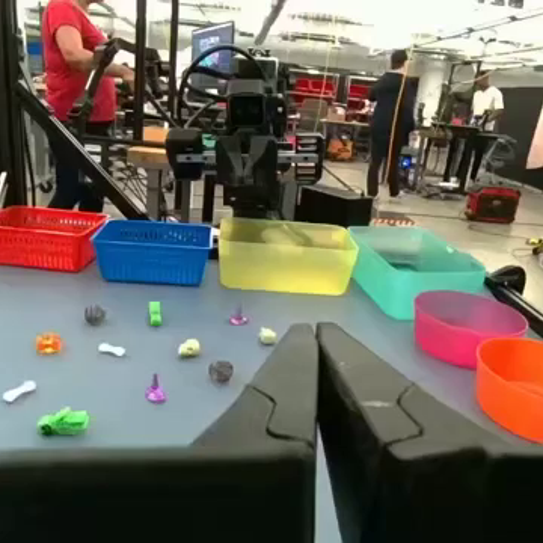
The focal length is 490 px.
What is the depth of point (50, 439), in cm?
33.6
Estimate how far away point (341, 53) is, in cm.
404.6
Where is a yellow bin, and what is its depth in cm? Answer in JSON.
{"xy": [281, 257], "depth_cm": 62.3}
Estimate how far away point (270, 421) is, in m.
0.064
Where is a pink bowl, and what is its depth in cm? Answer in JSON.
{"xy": [451, 329], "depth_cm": 49.0}
